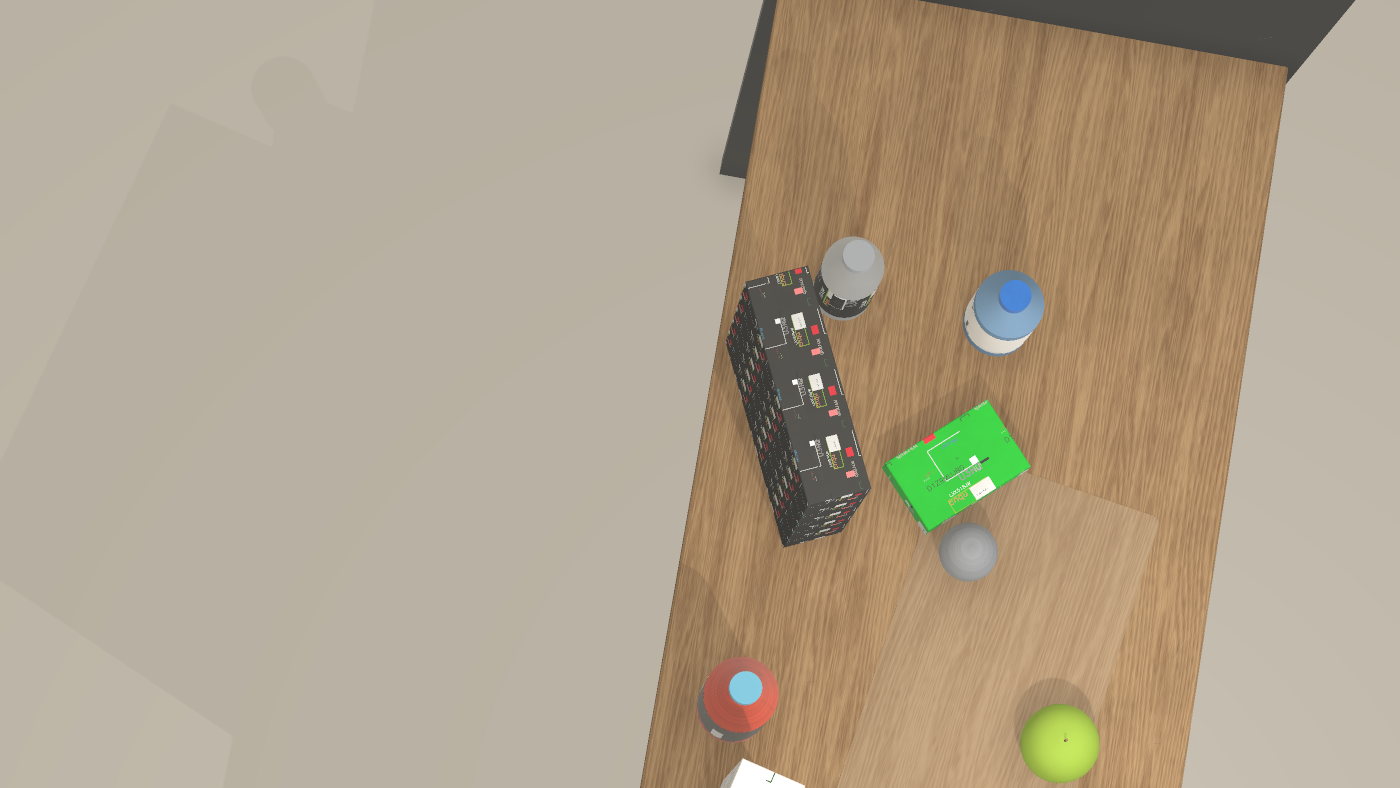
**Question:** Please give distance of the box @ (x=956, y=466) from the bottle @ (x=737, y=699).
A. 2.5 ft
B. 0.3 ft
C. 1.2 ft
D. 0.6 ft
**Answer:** C

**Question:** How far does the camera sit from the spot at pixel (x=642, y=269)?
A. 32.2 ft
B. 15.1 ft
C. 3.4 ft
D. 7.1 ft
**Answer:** B

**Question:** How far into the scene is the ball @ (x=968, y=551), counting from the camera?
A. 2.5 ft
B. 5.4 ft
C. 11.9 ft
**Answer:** C

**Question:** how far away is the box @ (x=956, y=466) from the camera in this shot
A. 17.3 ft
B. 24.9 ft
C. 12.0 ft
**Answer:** C

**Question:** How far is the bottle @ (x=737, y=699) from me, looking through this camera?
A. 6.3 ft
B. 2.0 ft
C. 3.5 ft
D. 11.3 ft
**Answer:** D

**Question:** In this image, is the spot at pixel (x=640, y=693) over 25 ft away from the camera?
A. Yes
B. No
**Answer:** B

